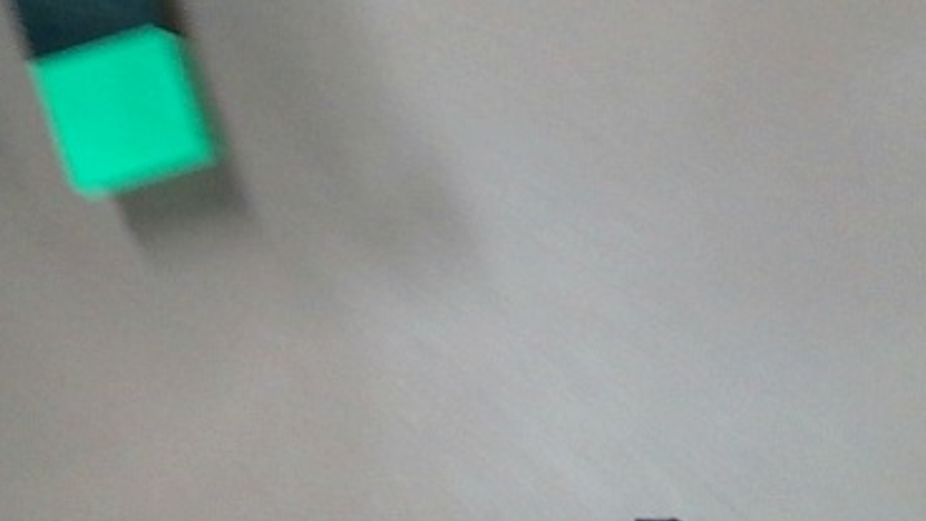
(1) Measure the width of the matte green cube at (122, 104) from the image. Round it. Tell me briefly.
Solution: Looks like 4 centimetres.
(2) How far is the matte green cube at (122, 104) from me, looking through this camera? Round it. Answer in a sentence.
Solution: The camera is 24 centimetres from the matte green cube at (122, 104).
